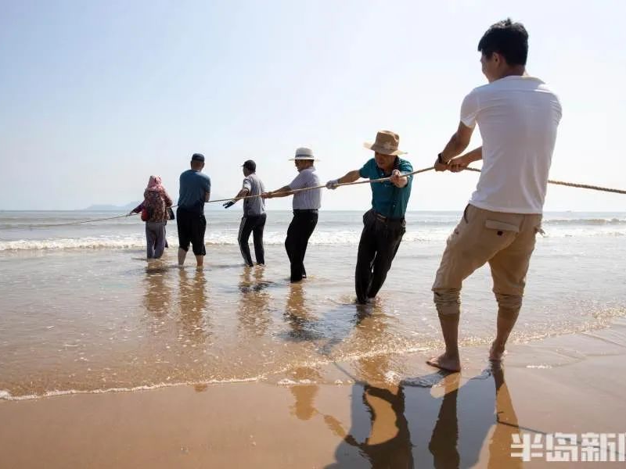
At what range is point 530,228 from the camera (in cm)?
248

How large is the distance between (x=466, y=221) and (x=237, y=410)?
5.38 ft

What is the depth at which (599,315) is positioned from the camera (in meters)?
4.22

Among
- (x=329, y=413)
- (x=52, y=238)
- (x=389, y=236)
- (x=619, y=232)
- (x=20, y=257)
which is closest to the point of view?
(x=329, y=413)

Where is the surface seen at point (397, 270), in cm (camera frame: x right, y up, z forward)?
(143, -60, 733)

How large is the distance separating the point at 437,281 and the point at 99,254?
9063 millimetres

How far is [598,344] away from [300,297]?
9.38 ft

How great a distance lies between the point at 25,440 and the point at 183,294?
3.21 meters

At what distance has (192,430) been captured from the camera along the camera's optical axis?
196 centimetres

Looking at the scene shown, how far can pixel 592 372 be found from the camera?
2.74 m

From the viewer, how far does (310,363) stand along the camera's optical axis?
2801mm

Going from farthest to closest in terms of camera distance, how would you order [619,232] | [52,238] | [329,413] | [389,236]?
1. [619,232]
2. [52,238]
3. [389,236]
4. [329,413]

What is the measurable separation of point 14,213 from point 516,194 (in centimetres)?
5263

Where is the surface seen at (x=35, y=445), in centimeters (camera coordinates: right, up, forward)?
(-118, -90, 183)

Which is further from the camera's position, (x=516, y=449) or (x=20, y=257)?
(x=20, y=257)

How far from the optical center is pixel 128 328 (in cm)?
354

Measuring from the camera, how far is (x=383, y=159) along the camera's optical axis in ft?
13.7

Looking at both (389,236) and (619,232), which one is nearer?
(389,236)

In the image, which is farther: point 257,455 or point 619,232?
point 619,232

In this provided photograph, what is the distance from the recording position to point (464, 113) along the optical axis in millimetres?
2535

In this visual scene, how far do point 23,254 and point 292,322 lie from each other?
8425mm

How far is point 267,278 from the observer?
6336 millimetres

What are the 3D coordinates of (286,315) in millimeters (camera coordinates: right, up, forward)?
(-250, -771, 4110)
